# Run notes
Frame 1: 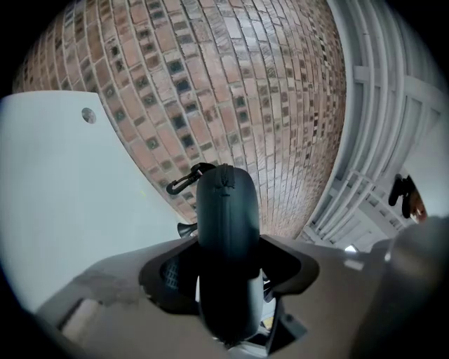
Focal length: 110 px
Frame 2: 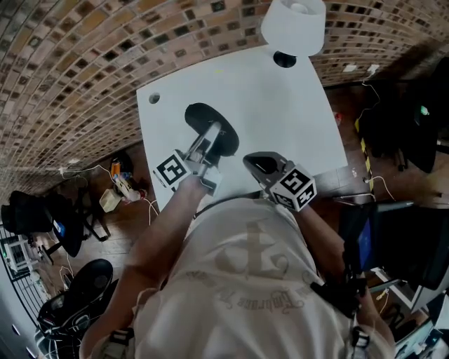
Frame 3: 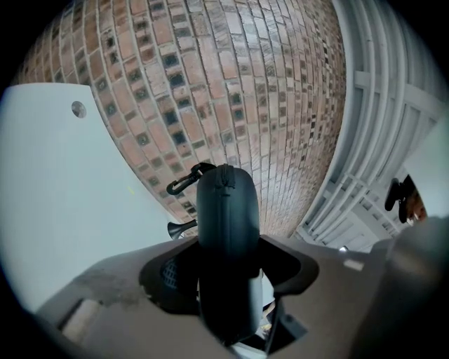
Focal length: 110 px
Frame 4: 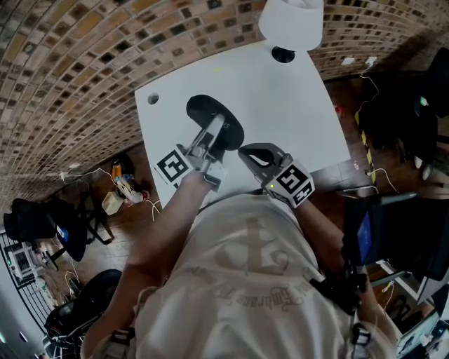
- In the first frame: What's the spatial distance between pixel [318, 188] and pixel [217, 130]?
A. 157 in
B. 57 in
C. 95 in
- B
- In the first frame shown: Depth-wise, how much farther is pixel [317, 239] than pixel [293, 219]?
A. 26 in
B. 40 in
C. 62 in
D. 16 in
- D
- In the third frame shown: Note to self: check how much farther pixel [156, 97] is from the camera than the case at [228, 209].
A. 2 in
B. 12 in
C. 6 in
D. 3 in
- C
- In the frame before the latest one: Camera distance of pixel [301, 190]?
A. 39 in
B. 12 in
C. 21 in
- A
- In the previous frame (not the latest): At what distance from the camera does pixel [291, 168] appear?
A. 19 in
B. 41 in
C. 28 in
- C
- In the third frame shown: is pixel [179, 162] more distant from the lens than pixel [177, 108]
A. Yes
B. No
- A
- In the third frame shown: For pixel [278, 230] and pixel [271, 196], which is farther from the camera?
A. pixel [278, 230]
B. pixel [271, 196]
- A
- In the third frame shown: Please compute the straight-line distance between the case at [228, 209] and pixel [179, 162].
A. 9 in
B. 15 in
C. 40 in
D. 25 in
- B
